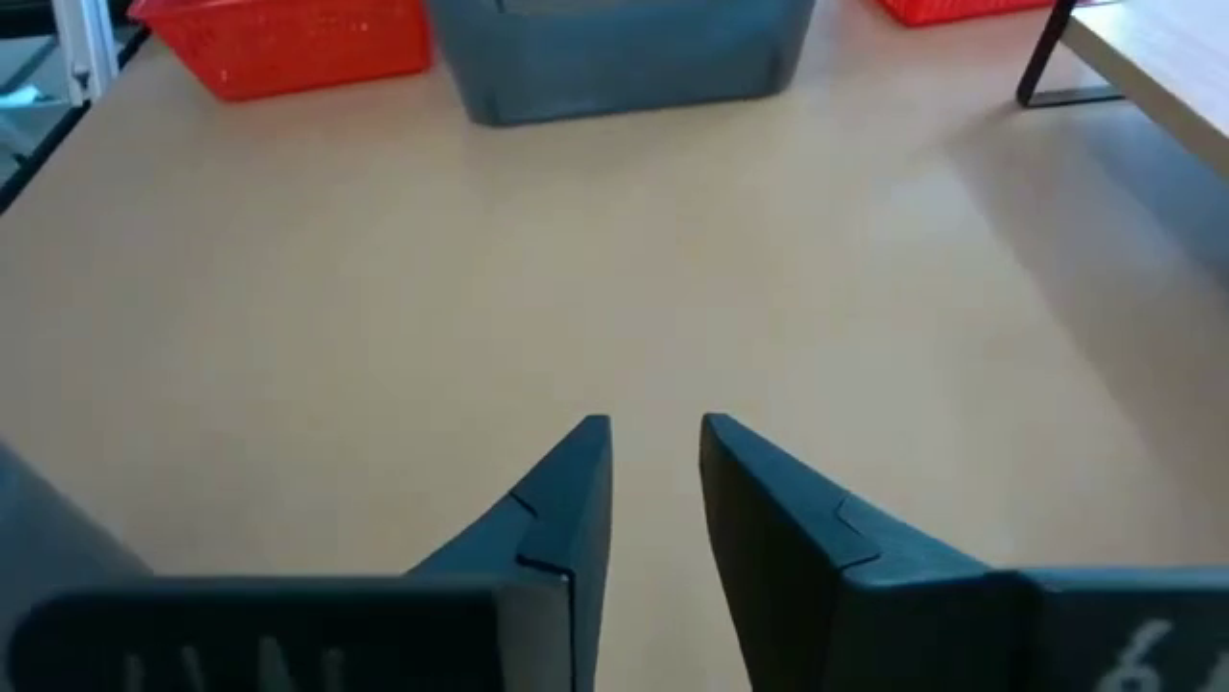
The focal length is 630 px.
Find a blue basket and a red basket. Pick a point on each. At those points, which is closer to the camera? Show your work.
Blue basket: pixel (552, 58), depth ≈ 29.2 cm
Red basket: pixel (258, 47), depth ≈ 33.1 cm
Compare the depths: 29.2 < 33.1
Answer: blue basket
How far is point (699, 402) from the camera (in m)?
0.212
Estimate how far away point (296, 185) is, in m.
0.302
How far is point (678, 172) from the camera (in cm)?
28.8
